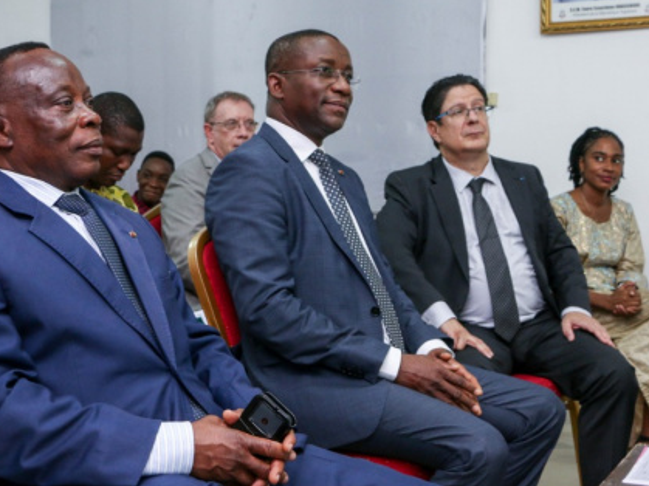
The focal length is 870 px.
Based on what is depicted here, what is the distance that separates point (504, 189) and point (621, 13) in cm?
154

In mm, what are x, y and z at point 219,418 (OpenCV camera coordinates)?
(-169, 282, 1403)

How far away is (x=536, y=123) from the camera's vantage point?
4.18 metres

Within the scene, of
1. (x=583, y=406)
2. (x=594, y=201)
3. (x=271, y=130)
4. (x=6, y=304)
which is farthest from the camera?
(x=594, y=201)

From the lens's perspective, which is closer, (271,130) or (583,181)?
(271,130)

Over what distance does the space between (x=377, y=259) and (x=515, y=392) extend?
0.49 m

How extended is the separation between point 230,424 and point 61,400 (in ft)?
0.90

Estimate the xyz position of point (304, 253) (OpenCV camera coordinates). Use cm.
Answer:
(-5, 2, 204)

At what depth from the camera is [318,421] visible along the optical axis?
1917 millimetres

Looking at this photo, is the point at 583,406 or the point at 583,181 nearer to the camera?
the point at 583,406

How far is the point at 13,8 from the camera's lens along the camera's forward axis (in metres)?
5.42

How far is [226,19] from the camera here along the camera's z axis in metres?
4.82

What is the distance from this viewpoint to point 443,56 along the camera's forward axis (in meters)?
4.25

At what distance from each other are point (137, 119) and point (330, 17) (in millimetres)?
1663

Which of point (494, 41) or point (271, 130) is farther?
point (494, 41)

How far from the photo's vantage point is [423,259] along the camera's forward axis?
112 inches

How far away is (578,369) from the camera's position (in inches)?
104

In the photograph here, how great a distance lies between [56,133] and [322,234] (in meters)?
0.75

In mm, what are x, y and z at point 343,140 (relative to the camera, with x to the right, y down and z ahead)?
(96, -531, 4494)

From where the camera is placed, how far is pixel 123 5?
510 cm

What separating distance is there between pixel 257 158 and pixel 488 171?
3.74 feet

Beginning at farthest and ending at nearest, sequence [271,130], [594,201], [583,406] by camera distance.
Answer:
[594,201], [583,406], [271,130]

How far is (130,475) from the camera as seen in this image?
4.15ft
